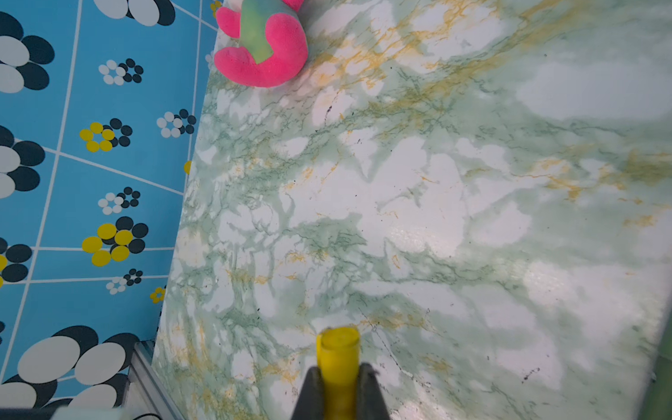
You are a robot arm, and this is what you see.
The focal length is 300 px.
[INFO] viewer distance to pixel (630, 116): 18 cm
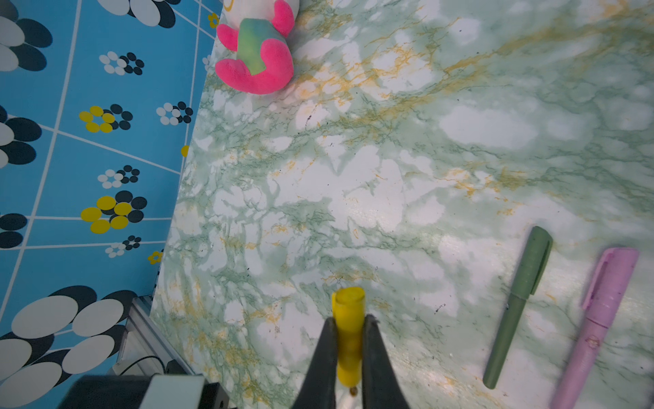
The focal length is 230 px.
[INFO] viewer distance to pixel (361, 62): 31 cm
